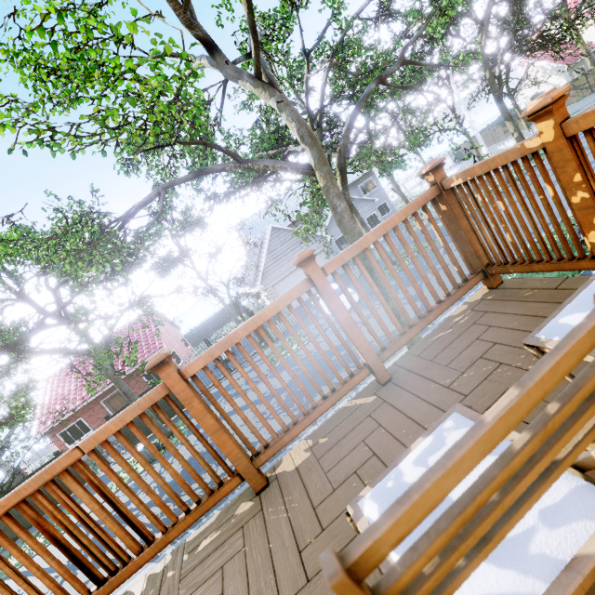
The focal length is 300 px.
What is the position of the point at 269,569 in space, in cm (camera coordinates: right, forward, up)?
(-14, 142, -130)

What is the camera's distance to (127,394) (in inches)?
618

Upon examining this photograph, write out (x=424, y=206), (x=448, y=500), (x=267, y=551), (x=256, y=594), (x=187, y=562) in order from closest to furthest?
(x=448, y=500) < (x=256, y=594) < (x=267, y=551) < (x=187, y=562) < (x=424, y=206)

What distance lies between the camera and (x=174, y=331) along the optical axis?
30859 mm

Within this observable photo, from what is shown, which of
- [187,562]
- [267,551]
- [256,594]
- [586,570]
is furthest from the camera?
[187,562]

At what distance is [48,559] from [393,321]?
251 cm

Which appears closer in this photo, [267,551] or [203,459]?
[267,551]

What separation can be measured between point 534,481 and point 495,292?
224 centimetres

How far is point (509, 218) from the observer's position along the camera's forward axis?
193cm

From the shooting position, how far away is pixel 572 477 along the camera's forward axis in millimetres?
621

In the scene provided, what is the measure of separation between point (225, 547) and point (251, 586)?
366 millimetres

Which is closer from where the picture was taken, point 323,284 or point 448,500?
point 448,500

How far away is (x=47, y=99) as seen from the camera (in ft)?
25.3

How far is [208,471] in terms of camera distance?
6.13 ft

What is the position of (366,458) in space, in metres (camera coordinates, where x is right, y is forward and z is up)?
(0.38, 1.65, -0.89)

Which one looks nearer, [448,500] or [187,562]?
[448,500]

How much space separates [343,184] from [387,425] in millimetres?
6765

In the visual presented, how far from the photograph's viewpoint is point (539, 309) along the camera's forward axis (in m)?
1.86

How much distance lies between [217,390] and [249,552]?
18.0 metres

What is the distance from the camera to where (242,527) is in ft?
5.76

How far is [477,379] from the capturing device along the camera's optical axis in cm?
167

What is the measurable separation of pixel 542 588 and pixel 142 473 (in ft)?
58.7

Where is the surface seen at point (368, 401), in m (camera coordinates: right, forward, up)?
(0.50, 2.08, -0.72)
